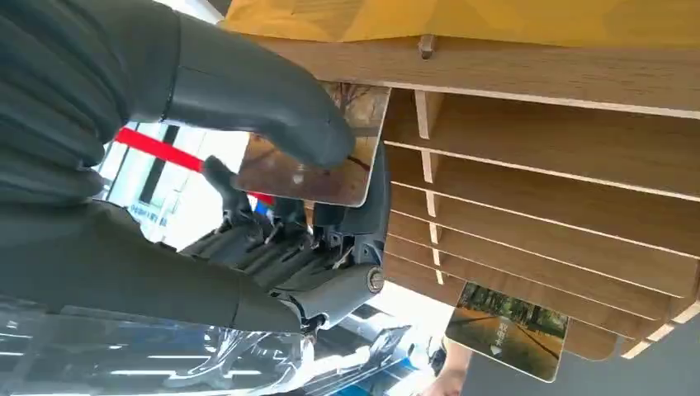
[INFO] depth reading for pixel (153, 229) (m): 3.1
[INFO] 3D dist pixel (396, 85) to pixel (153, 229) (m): 3.5
